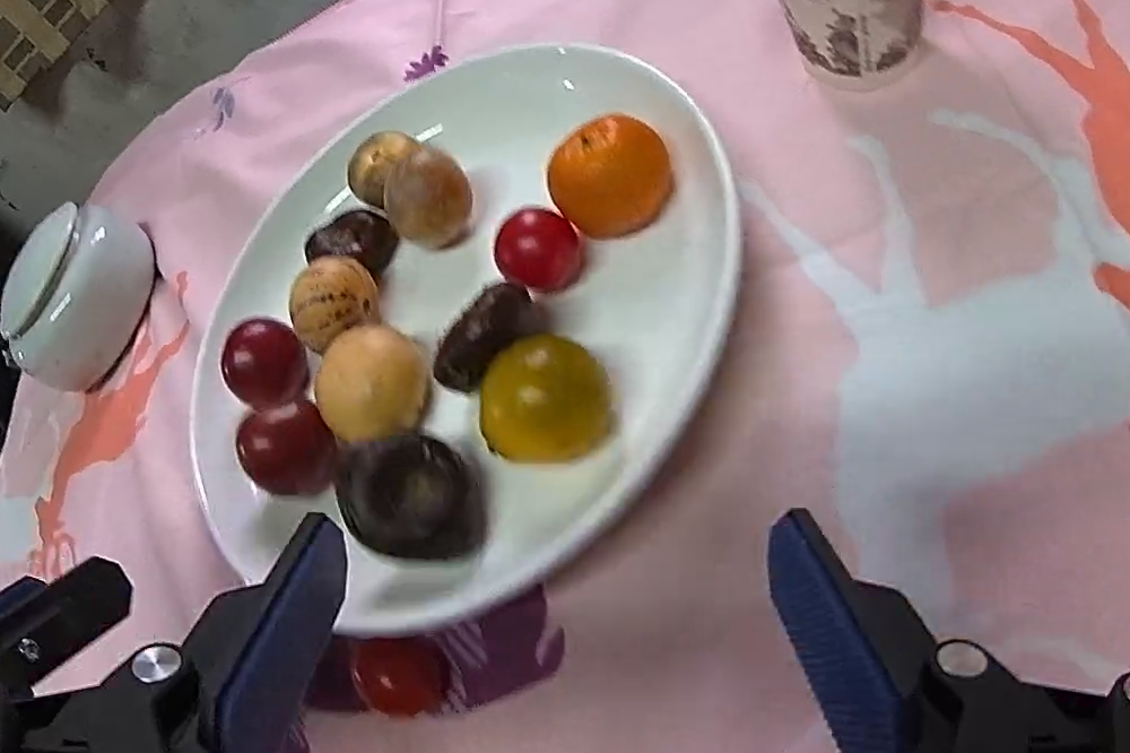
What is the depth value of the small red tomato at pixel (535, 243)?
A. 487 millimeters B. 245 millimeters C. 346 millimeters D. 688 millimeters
B.
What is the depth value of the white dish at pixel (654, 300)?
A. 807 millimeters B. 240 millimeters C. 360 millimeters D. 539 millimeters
B.
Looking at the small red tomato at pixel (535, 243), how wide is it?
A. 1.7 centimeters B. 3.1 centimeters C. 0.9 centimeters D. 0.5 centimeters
B.
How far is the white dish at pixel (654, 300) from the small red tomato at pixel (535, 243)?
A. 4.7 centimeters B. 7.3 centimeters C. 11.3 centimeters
A.
